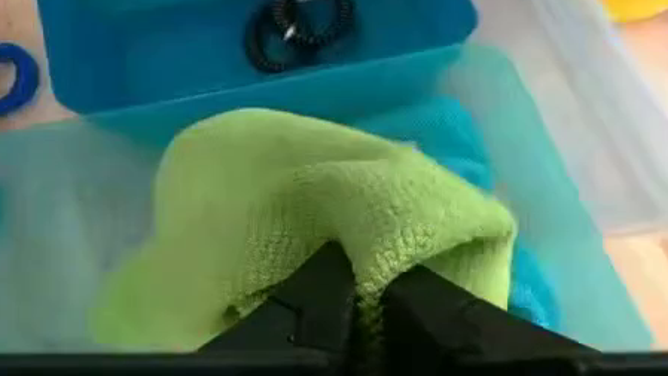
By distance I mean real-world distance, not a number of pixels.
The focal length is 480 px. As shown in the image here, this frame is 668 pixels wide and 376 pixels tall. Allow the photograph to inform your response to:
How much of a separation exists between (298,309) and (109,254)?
0.208 metres

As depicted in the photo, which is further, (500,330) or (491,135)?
(491,135)

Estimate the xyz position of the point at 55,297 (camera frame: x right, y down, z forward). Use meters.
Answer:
(-0.143, 0.057, 0.237)

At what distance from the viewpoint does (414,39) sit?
0.972ft

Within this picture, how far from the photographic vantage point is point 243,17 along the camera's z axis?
30.6 cm

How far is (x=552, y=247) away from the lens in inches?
9.81

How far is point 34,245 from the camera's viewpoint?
9.63 inches

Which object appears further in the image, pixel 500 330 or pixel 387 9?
pixel 387 9

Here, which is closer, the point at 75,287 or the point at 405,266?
the point at 405,266

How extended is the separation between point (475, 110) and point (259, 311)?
8.59 inches

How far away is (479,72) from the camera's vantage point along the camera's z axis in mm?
263

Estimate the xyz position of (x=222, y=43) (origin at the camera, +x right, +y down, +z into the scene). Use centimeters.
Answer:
(-7.1, -9.1, 30.0)

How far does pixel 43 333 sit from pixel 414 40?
0.261 metres

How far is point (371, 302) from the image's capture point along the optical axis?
3.10 inches

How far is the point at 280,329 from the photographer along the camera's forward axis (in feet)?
0.207

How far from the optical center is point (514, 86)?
0.263 m

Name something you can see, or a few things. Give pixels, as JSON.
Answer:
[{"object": "lime-green cloth", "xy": [323, 213]}]

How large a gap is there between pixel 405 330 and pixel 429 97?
0.203 m
